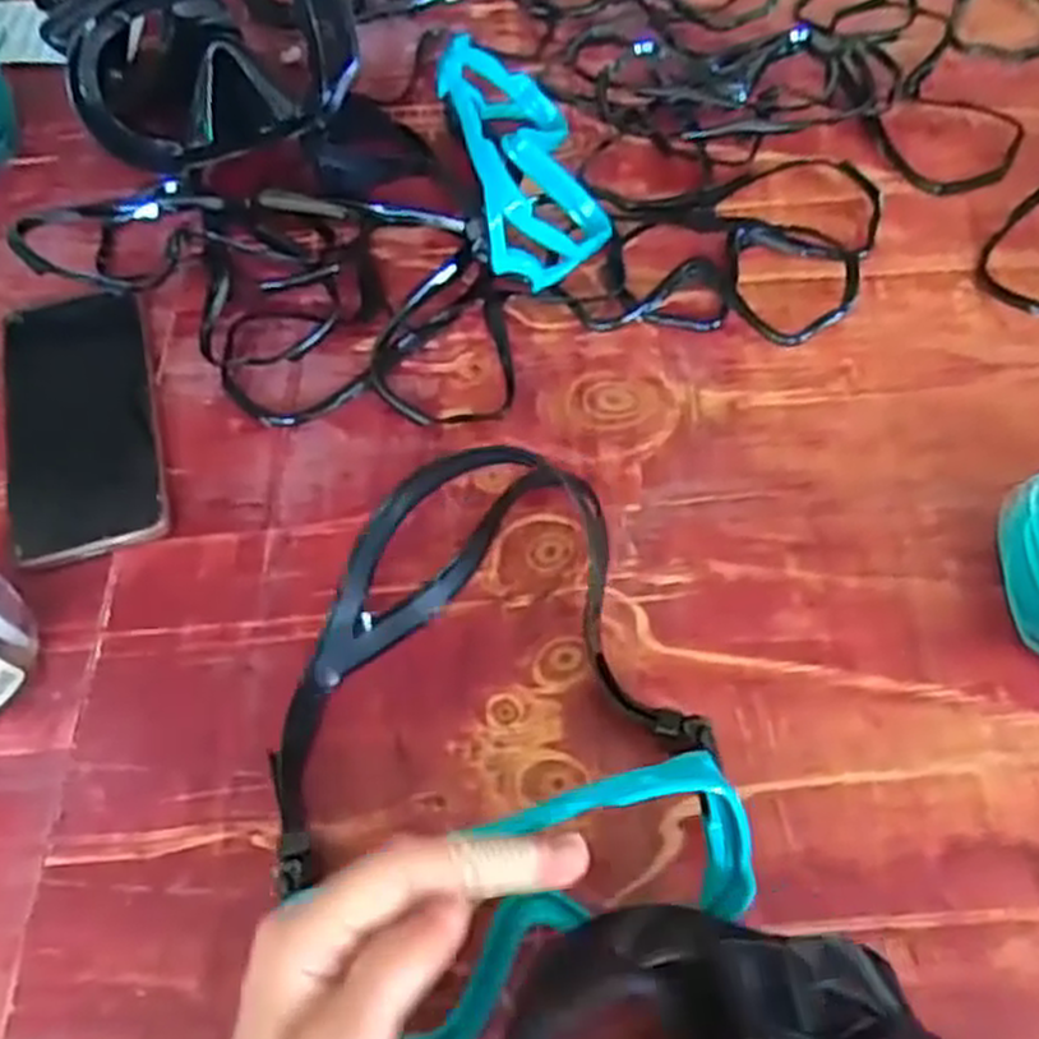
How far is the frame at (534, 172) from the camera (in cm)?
53.8
